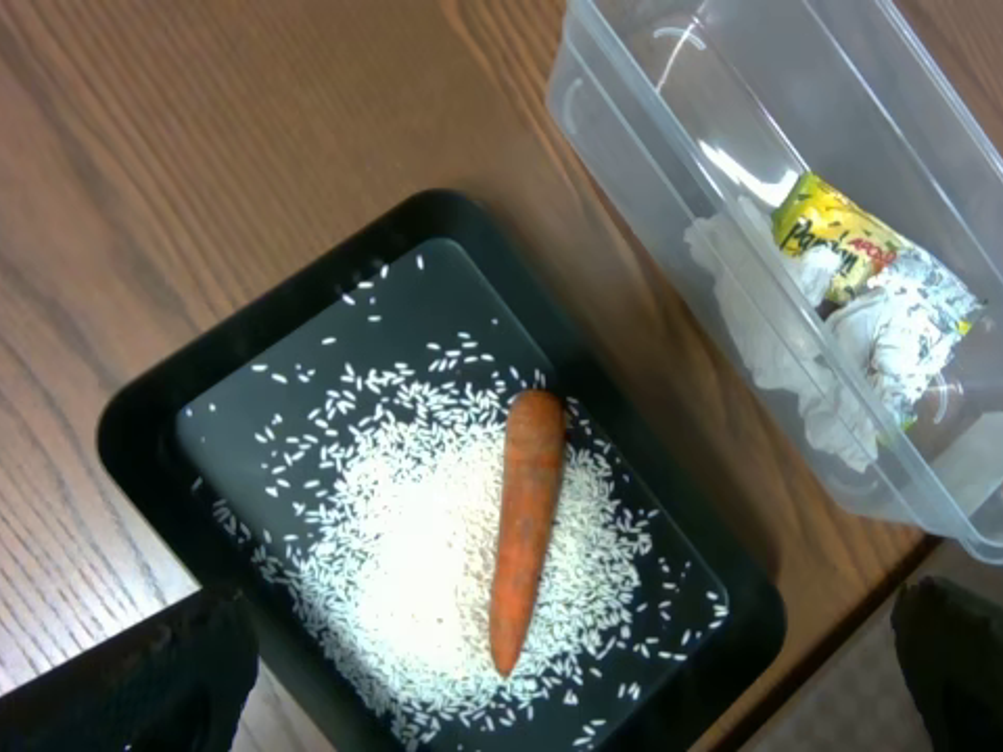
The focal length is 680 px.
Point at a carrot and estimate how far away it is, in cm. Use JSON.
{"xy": [535, 425], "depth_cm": 31.3}
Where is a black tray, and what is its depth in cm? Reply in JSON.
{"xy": [170, 435], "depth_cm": 29.9}
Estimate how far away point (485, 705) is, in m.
0.318
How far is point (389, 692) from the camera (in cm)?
30.9
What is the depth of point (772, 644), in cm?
33.5
